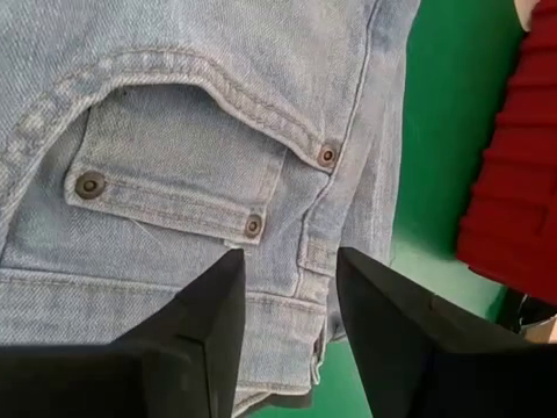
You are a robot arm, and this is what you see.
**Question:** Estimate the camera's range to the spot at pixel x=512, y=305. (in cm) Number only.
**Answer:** 46.8

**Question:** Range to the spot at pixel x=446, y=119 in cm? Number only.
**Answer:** 31.1

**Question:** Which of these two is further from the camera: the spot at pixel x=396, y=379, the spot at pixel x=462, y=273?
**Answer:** spot at pixel x=462, y=273

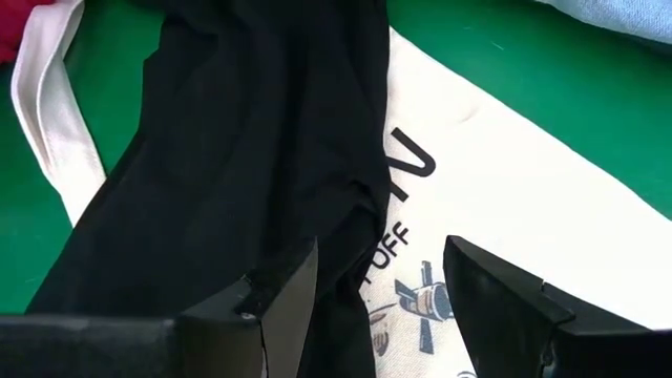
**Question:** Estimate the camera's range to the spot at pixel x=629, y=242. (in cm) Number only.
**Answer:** 16.5

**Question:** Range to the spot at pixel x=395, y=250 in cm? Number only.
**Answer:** 18.0

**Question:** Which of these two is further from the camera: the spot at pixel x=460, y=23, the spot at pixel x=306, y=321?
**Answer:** spot at pixel x=460, y=23

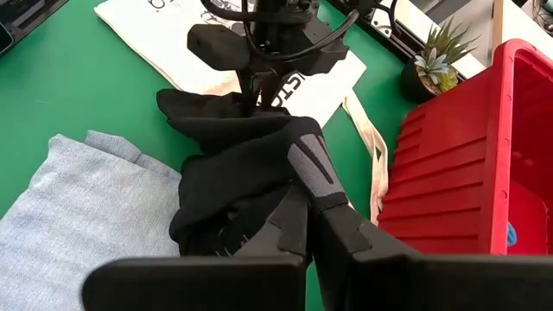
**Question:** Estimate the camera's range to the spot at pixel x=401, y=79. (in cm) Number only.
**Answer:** 56.0

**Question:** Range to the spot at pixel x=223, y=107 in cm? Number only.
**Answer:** 35.9

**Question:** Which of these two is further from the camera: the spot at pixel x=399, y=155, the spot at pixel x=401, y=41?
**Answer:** spot at pixel x=401, y=41

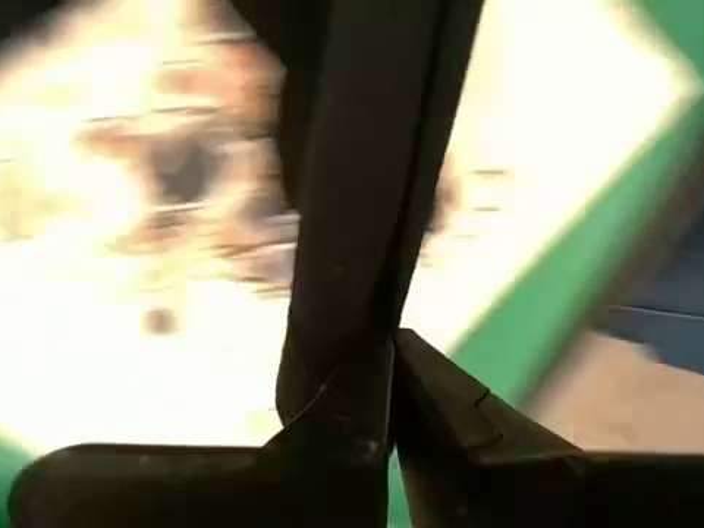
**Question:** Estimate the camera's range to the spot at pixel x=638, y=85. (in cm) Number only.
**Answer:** 20.4

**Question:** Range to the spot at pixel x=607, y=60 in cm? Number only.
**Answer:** 19.8

